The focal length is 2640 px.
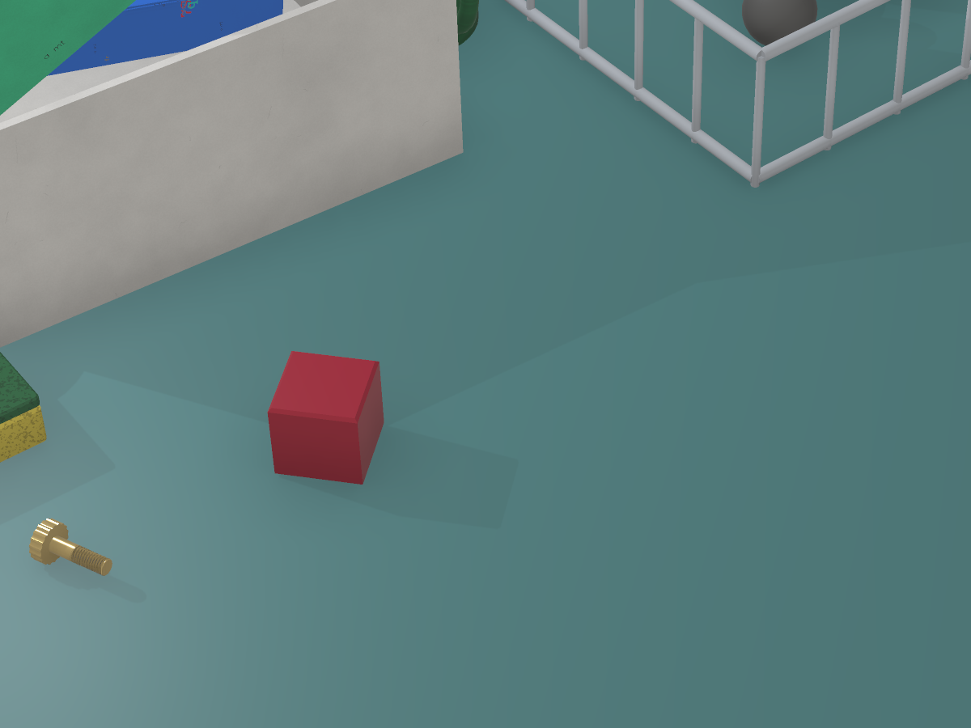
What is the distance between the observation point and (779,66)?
1.395 m

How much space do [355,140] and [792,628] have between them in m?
0.354

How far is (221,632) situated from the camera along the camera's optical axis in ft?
3.646

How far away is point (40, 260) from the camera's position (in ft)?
4.042

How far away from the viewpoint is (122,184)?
1.233 meters

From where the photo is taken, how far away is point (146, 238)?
126.1 cm

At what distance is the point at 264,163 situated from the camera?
127.6 cm

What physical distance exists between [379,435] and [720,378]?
0.527 feet

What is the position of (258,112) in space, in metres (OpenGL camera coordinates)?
(-0.108, 0.119, -1.255)

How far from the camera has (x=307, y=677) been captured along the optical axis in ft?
3.580

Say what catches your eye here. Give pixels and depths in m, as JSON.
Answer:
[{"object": "bolt", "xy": [58, 545], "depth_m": 1.134}]

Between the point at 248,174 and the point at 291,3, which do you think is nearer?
the point at 248,174

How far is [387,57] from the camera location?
128.1 cm

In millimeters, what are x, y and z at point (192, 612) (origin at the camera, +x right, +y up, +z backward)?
(-124, -106, -1120)

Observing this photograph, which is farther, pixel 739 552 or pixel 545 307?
pixel 545 307

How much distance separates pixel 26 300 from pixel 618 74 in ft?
1.118

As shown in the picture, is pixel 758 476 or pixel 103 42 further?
pixel 103 42

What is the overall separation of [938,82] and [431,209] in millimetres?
275
